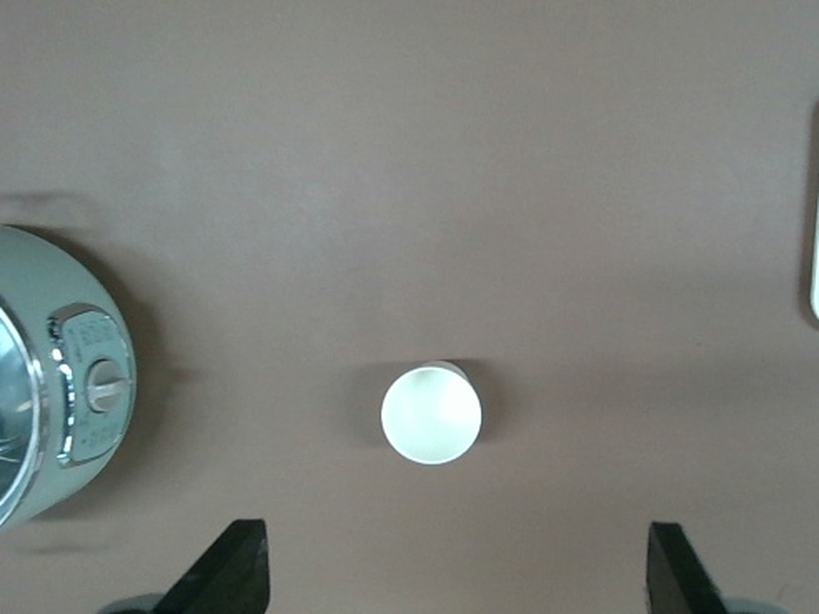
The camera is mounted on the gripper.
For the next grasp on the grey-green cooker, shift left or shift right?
left

